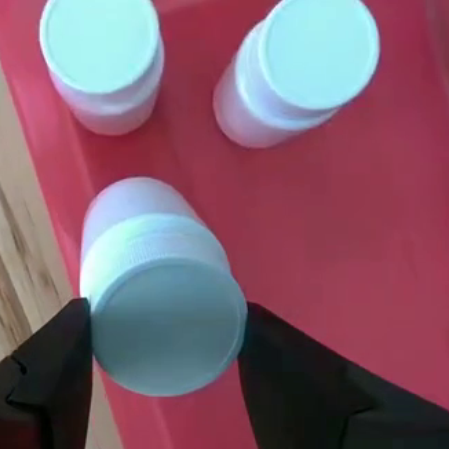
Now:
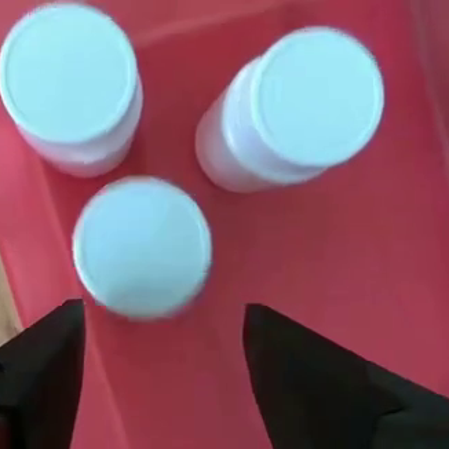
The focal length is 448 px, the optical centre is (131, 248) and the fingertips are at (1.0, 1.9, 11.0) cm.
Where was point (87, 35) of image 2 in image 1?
out of view
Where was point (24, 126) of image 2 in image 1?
[62, 76]
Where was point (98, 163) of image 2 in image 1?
[125, 118]
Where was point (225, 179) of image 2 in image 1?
[241, 135]
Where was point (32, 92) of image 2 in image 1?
[69, 47]
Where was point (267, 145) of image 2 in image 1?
[276, 92]
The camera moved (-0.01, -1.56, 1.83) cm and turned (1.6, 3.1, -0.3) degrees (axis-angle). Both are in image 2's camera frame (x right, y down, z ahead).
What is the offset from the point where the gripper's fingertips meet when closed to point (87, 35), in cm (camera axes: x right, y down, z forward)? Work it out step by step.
Same point in image 1: out of view, so can't triangulate
Depth by eye ≈ 11.1 cm
Right of the camera = (x − centre x) × depth / focal length = (87 − 131) × 11.1 / 448 = -1.1 cm
Down from the camera = (y − centre y) × depth / focal length = (35 − 248) × 11.1 / 448 = -5.3 cm
Offset = (right, down, depth) − fingertips = (-1.1, -5.3, 11.1) − (1.0, 1.9, 11.0) = (-2.1, -7.2, 0.1) cm
Would closing now pinch that exact spot? no
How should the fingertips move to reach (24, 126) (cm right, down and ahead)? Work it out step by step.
Same point in image 1: (62, 76)
Lens distortion: small
With the camera's turn undone = (62, 76) rotated by (-1.6, -3.1, 0.3) degrees = (39, 88)
Disparity in y = 88 − 126 = -38 px
Pixels from centre = 88 − 248 = -160 px
Depth = (focal length × move down − pixels from centre × move ahead) / disparity = (448 × (-1.56) − (-160) × 1.83) / (-38) = (-698.88 − (-292.8)) / (-38) = -406.08 / (-38) = 10.7 cm
Right of the camera = (x − centre x) × depth / focal length = (24 − 131) × 10.7 / 448 = -2.6 cm
Down from the camera = (y − centre y) × depth / focal length = (126 − 248) × 10.7 / 448 = -2.9 cm
Offset = (right, down, depth) − fingertips = (-2.6, -2.9, 10.7) − (1.0, 1.9, 11.0) = (-3.6, -4.8, -0.3) cm
Would closing now pinch that exact spot? no
